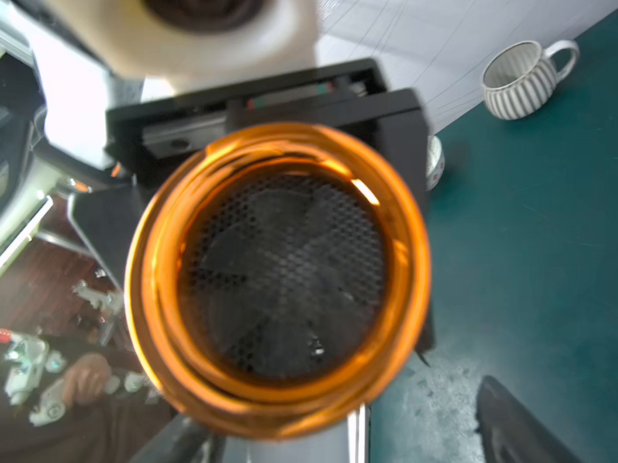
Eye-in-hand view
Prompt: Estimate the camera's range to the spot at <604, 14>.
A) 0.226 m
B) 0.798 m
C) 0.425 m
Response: C

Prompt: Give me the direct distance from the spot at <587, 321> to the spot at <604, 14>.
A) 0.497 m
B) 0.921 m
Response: A

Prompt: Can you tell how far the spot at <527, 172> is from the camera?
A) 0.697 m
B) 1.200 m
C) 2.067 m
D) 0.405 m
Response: D

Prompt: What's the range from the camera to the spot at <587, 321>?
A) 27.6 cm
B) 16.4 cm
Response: A

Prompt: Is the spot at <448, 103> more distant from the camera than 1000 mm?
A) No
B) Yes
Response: A

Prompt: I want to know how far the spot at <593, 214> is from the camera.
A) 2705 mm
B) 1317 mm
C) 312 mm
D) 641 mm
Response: C

